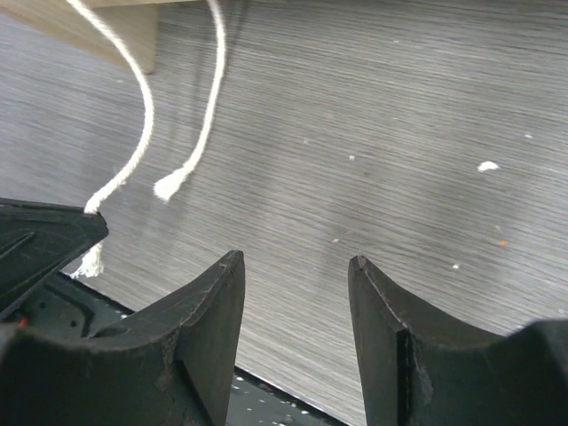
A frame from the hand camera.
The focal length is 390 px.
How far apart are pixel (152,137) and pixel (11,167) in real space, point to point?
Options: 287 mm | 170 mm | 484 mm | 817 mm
170 mm
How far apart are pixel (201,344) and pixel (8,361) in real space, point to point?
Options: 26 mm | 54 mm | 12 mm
54 mm
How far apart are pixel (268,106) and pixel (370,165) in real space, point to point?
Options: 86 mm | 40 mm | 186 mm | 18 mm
86 mm
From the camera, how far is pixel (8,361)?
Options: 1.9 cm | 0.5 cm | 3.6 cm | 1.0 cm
3.6 cm
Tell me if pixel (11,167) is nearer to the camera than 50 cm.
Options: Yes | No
Yes
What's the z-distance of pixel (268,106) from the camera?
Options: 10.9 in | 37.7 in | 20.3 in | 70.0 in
10.9 in
